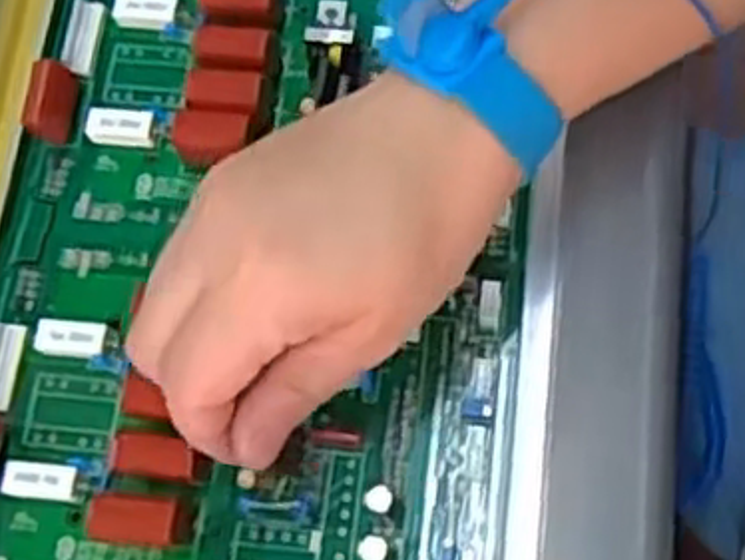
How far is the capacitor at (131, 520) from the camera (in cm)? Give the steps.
Opposite edges: (85, 516), (191, 522)
Physical size ≈ 3.2 cm
Size in pixels = √((191 - 85)² + (522 - 516)²) = 106 px
Focal length ≈ 1230 px
Distance = focal length · physical size / size in pixels = 1230 · 3.2 / 106 = 37.1 cm
